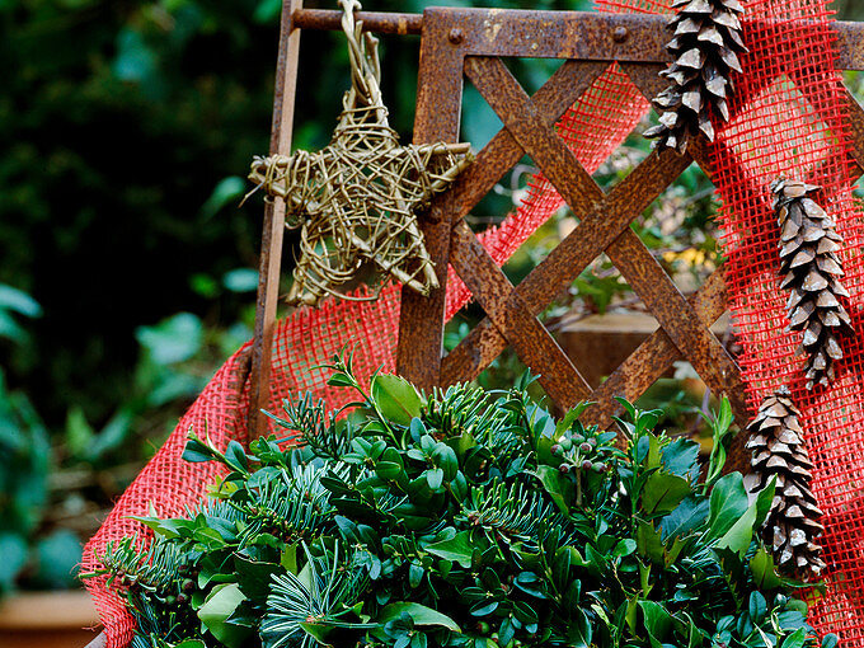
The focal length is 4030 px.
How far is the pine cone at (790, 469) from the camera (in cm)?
254.7
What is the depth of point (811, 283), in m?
2.580
